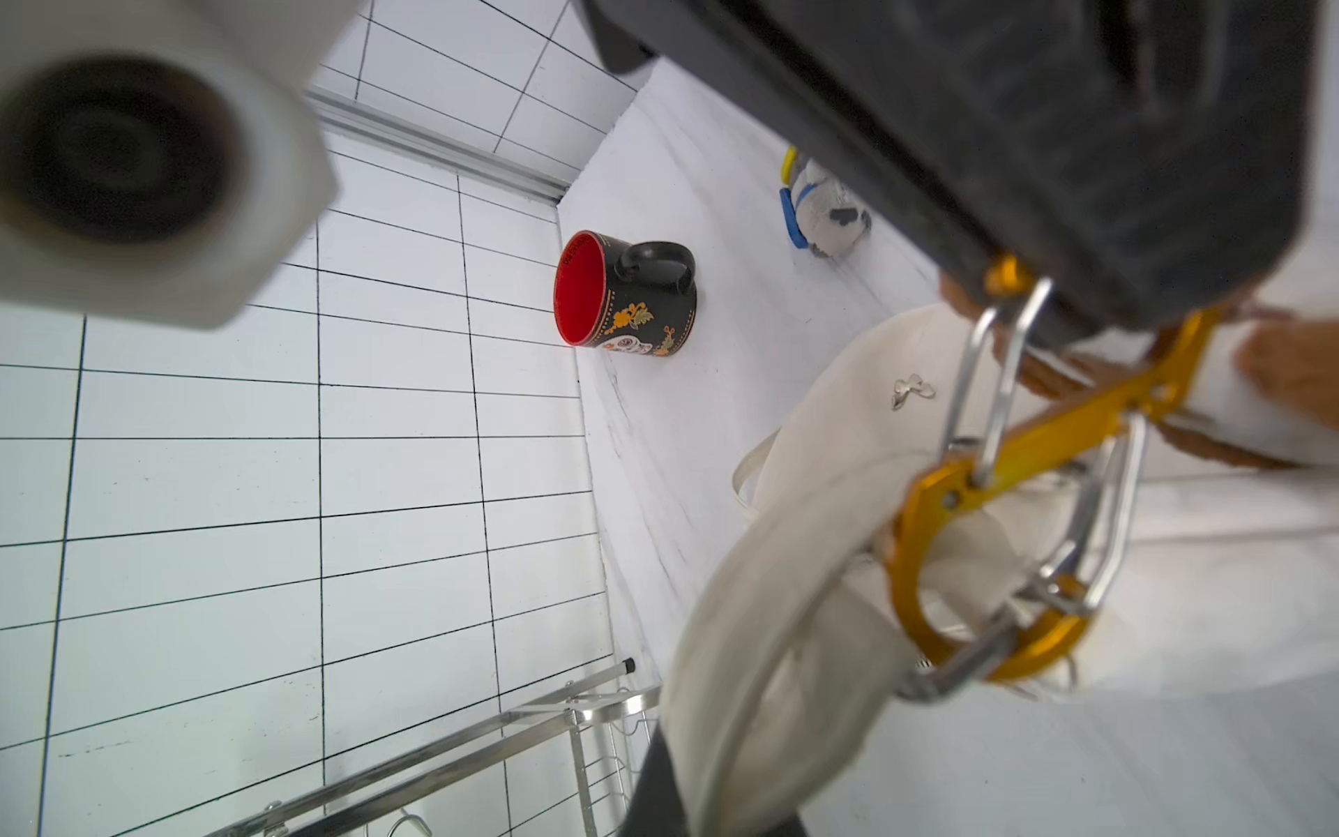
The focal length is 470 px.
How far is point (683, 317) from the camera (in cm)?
45.7
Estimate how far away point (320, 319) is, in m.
0.51
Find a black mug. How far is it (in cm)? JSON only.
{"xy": [625, 289], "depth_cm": 41.4}
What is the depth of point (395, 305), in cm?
56.0
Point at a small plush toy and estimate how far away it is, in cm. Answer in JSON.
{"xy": [816, 231], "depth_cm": 34.5}
